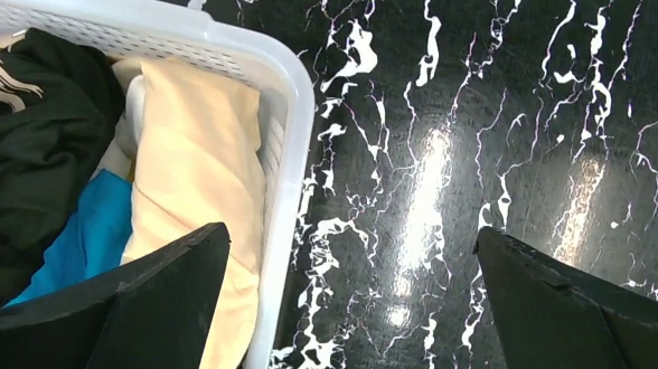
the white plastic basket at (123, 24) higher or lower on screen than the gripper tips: Higher.
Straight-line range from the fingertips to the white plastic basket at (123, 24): 17.2 centimeters.
